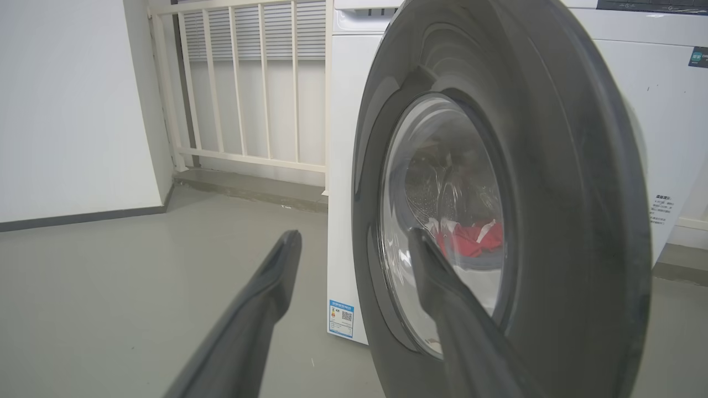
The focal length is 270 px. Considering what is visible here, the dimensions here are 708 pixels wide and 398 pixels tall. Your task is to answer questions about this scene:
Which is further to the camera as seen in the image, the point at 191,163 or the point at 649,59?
the point at 191,163

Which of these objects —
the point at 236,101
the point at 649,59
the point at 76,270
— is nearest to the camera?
the point at 649,59

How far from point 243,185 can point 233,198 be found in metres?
0.10

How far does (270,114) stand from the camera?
1.31 m

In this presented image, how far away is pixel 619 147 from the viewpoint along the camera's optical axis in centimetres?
9.5

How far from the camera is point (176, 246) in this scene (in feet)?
3.52

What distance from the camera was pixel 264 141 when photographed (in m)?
1.38

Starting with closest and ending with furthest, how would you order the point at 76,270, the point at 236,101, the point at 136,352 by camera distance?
1. the point at 136,352
2. the point at 76,270
3. the point at 236,101

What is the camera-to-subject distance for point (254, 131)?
4.514 ft

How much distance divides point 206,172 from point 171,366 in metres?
1.27

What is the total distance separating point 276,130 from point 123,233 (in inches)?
32.32

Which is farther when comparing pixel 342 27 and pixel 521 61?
pixel 342 27

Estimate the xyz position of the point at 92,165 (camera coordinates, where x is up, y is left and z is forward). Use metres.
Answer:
(0.128, 1.159, 1.133)

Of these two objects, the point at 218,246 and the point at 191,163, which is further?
the point at 191,163

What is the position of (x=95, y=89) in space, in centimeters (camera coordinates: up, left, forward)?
(43.6, 106.8, 104.6)

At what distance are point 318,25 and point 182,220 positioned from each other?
1083mm

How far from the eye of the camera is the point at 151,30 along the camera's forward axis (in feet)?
4.12

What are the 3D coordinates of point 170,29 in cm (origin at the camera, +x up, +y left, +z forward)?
(82.8, 92.0, 128.6)

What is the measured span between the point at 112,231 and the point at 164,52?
35.74 inches

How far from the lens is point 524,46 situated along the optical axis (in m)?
0.12

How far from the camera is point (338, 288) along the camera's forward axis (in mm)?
634

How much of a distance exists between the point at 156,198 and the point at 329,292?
1125 millimetres

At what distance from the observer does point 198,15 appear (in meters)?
1.22
